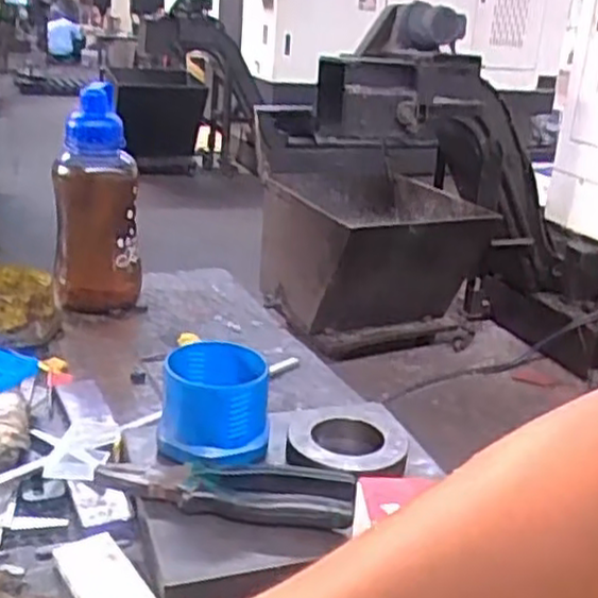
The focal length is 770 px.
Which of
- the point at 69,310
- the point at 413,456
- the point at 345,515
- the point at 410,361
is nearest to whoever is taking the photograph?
the point at 345,515

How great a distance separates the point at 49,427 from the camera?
0.729m

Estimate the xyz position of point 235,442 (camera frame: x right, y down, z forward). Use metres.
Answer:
(-0.050, 0.113, 0.611)

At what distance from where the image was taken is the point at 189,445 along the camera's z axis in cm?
61.1

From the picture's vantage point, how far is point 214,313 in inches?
39.82

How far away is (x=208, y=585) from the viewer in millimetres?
502

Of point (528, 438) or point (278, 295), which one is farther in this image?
point (278, 295)

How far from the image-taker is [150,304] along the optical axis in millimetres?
1030

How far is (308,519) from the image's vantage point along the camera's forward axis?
553 millimetres

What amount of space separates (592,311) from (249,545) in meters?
2.404

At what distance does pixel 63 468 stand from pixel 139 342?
1.031 feet

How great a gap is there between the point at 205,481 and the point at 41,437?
202mm

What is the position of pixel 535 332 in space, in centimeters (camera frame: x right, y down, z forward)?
(86.3, 12.4, 281.2)

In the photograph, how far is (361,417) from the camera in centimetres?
68.4

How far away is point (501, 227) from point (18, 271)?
6.627 feet

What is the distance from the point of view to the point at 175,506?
1.846 feet

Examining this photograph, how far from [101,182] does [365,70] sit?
182.6 cm

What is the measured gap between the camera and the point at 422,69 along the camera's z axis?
2.496 metres

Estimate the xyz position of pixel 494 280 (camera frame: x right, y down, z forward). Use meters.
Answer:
(0.724, -0.067, 2.859)

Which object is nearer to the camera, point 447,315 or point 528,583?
point 528,583

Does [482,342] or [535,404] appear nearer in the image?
[535,404]

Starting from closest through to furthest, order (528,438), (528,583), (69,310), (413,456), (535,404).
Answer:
(528,583) < (528,438) < (413,456) < (69,310) < (535,404)

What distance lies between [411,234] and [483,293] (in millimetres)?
544
